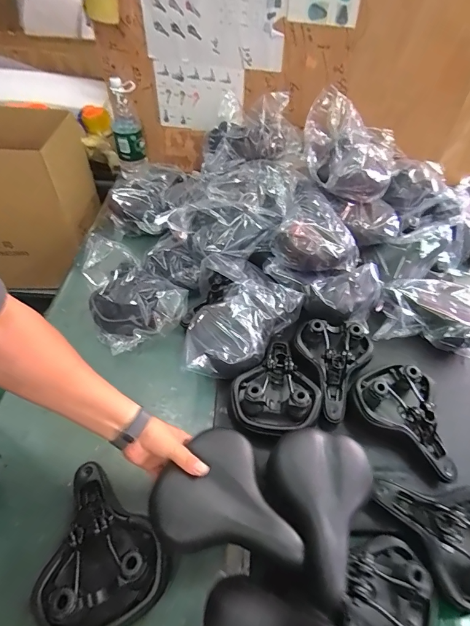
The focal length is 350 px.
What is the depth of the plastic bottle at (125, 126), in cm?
122.1
